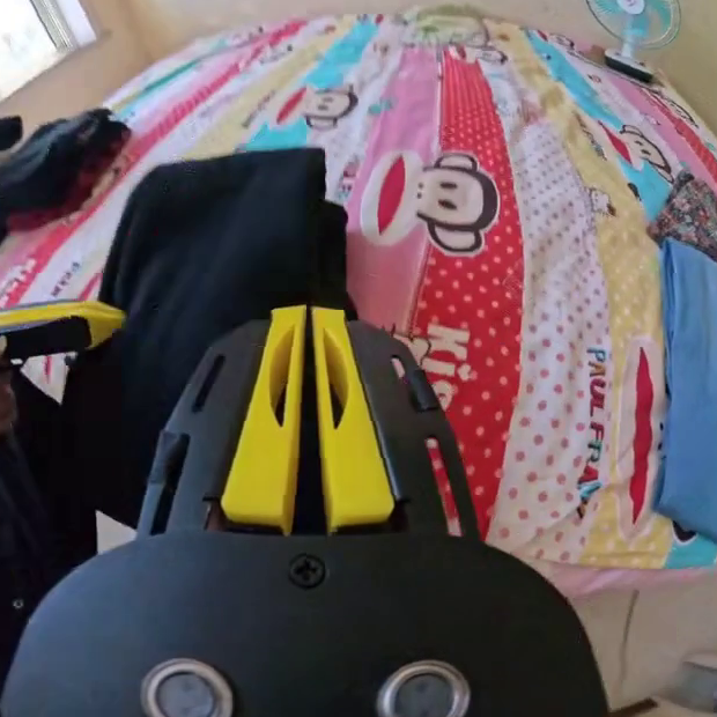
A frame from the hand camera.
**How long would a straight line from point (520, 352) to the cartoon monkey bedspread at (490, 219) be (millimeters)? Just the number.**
163

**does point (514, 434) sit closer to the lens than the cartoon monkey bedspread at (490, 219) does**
Yes.

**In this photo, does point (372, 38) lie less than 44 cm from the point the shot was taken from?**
No.

